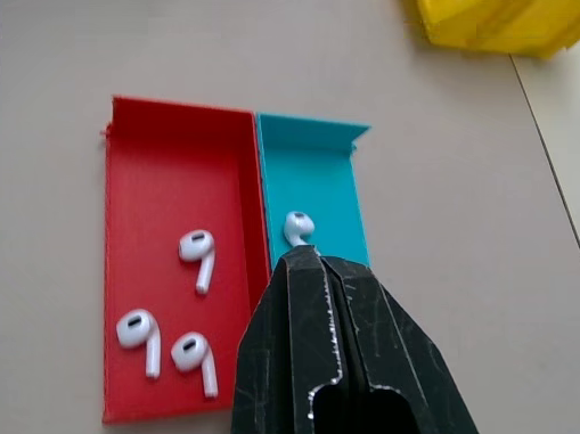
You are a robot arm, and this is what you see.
How much distance separates the camera from pixel 571,260? Answer in cm.
33.1
How much distance separates the camera from pixel 291,205? Answer in cm.
26.4
How much distance separates the camera from pixel 219,234? Answer in cm.
24.0
How much distance separates the camera from pixel 43,84? Answer in cm.
24.2
How much distance separates the camera from pixel 320,142? Answer in cm.
27.9
